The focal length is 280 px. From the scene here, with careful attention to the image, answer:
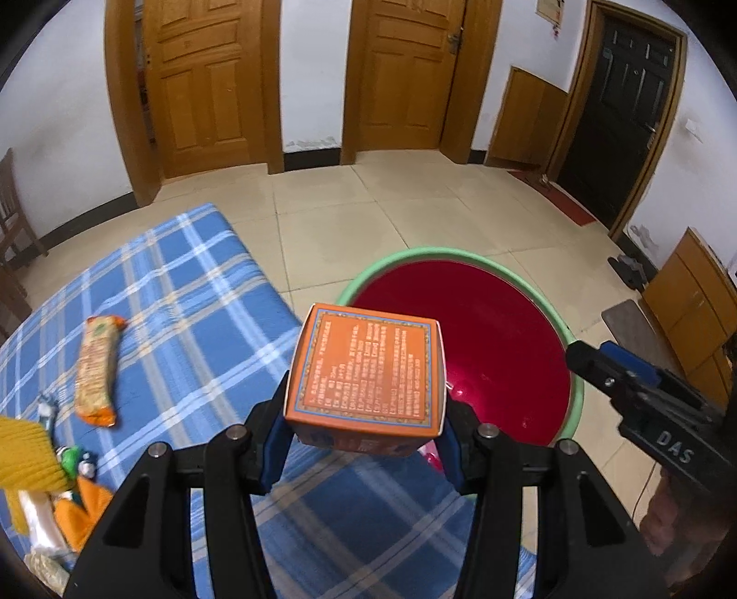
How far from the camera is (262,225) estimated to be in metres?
1.20

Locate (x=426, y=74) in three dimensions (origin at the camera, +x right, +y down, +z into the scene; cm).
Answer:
(43.4, -163.0, 148.3)

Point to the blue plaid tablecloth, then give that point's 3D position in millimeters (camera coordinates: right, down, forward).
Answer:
[184, 300], at (-158, -4, 211)

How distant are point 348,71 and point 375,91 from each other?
383 millimetres

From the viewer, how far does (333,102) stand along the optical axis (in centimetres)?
130.6

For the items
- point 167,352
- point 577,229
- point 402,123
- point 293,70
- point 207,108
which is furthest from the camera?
point 402,123

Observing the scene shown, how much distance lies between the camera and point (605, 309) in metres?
1.04

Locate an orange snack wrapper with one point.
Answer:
(97, 369)

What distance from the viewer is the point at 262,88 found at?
4.017 feet

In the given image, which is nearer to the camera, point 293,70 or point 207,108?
point 293,70

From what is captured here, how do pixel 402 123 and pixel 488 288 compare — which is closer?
pixel 488 288

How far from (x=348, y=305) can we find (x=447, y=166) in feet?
6.45

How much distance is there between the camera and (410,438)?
0.256ft

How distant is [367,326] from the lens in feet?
0.31

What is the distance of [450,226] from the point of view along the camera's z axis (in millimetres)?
1304

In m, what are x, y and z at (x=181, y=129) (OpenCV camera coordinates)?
(-1.200, -1.144, 1.292)

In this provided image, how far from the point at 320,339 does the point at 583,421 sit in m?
1.01

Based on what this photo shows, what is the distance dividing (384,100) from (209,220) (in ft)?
6.09

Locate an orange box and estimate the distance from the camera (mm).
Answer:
(369, 373), 85 mm

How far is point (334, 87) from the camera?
123.4cm
